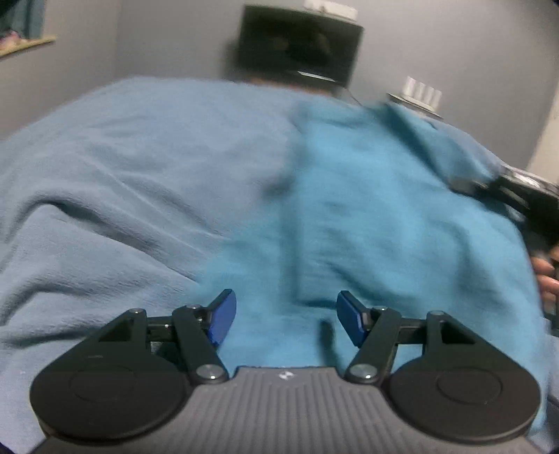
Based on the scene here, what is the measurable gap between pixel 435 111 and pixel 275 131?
6.462 feet

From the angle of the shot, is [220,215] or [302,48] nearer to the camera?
[220,215]

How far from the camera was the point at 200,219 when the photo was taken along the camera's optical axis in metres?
0.268

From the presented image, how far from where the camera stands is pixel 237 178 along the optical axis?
357 mm

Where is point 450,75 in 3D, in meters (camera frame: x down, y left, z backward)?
(-1.329, -1.373, -1.549)

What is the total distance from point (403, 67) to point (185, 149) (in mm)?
1999

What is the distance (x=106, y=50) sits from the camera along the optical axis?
1.352 meters

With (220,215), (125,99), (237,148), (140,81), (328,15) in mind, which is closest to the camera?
(220,215)

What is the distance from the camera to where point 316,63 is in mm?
1536

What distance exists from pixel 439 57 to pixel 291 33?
3.992 ft

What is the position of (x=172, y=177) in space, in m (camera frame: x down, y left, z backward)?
(-0.071, 0.143, -0.301)

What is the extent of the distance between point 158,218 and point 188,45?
2.107 metres

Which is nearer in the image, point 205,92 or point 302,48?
point 205,92

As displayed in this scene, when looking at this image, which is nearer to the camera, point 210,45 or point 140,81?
point 140,81

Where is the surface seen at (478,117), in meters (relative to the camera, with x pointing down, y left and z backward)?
(-1.072, -1.761, -1.722)

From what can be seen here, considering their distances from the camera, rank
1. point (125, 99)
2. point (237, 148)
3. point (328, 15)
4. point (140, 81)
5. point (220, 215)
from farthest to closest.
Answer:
1. point (328, 15)
2. point (140, 81)
3. point (125, 99)
4. point (237, 148)
5. point (220, 215)

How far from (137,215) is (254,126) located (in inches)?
15.44

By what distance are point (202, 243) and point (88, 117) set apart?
564mm

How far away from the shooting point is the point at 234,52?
1625 millimetres

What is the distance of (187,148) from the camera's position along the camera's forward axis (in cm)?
39.6

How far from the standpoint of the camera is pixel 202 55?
1.627 meters

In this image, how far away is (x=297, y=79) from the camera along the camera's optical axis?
1643mm

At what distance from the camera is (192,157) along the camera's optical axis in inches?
14.64
